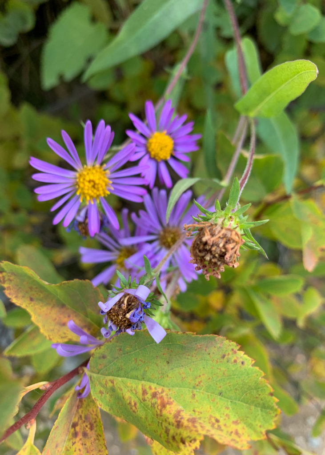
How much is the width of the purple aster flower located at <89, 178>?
0.033 meters or so.
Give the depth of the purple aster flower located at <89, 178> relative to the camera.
About 0.151 meters.
